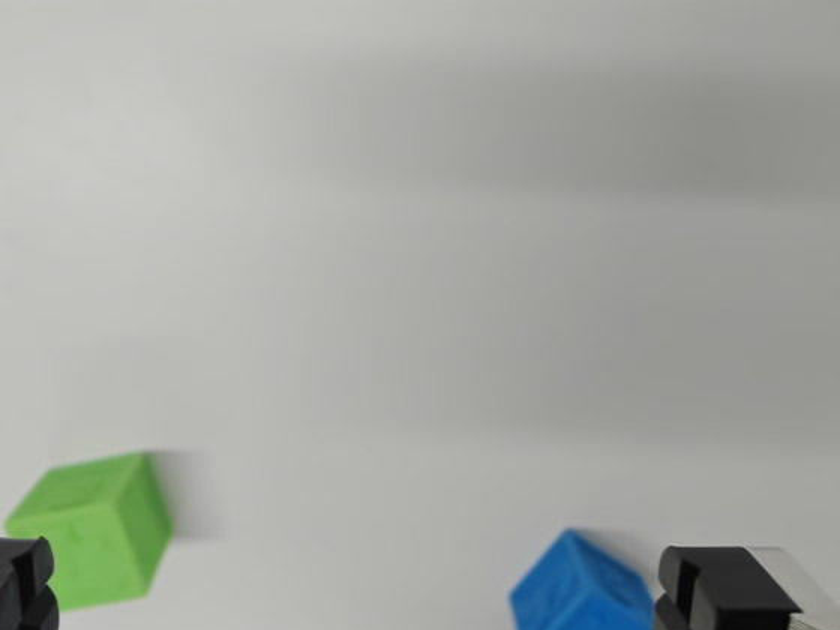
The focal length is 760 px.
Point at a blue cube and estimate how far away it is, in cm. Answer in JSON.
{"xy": [581, 606], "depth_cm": 38.1}
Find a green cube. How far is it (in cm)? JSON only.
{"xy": [101, 513], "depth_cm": 36.5}
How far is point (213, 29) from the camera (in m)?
0.343
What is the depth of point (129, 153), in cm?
36.1
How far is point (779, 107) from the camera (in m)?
0.353
